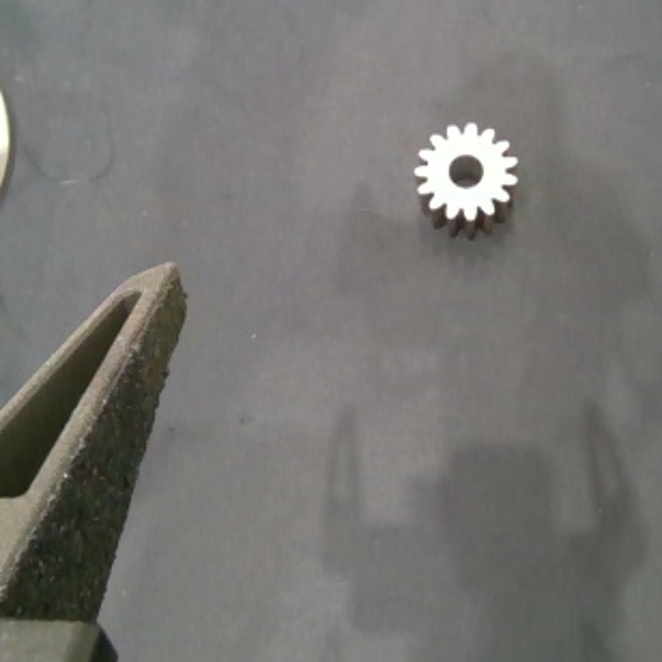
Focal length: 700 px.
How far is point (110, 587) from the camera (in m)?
0.30
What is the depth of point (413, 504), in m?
0.29
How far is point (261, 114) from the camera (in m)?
0.33
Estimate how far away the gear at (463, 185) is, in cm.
28.6
